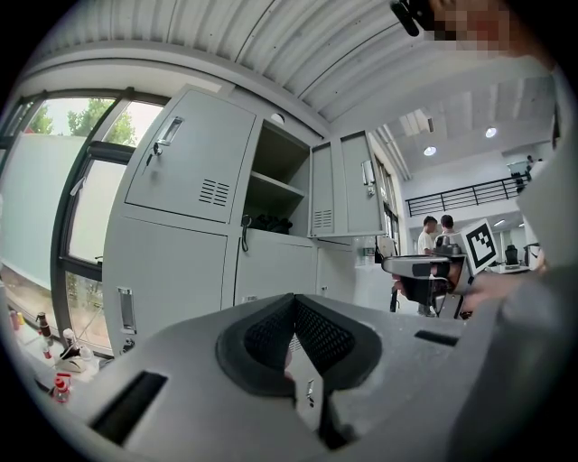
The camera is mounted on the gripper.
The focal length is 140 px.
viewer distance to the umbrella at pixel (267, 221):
42.5 centimetres
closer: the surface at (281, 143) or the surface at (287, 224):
the surface at (287, 224)
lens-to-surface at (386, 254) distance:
189.1 centimetres
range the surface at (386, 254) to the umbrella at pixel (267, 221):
221.9 centimetres
